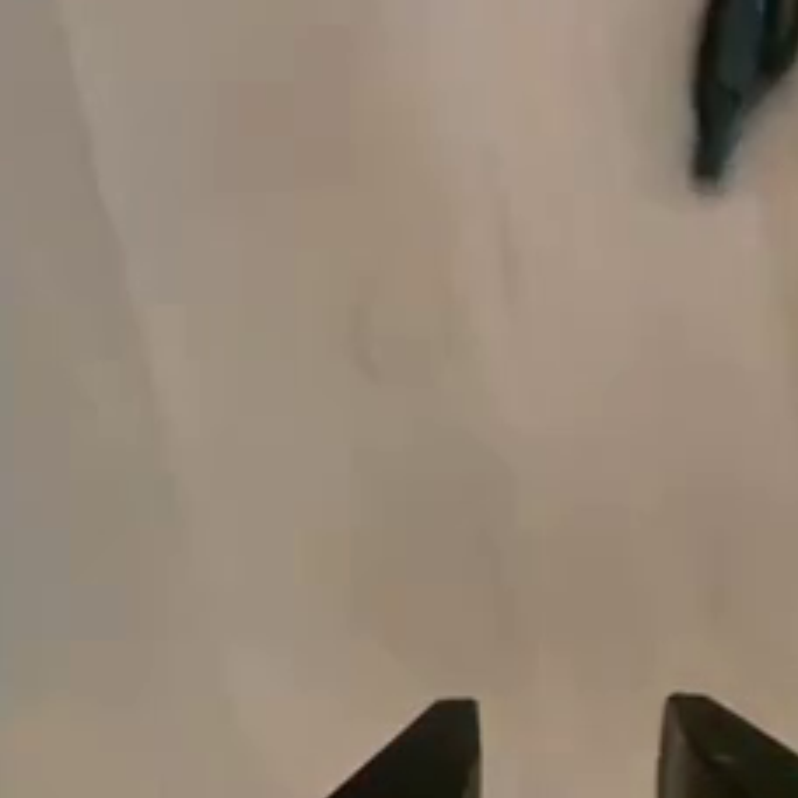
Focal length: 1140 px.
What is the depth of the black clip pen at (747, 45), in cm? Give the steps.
Actual span ≈ 1.3 cm
Edges: (702, 35), (794, 57)
Apparent span = √((794 − 702)² + (57 − 35)²) = 95 px
Distance = focal length × actual span / apparent span = 1140 × 1.3 / 95 = 15.6 cm
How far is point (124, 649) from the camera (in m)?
0.18
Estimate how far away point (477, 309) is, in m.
0.17
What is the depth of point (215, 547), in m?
0.18
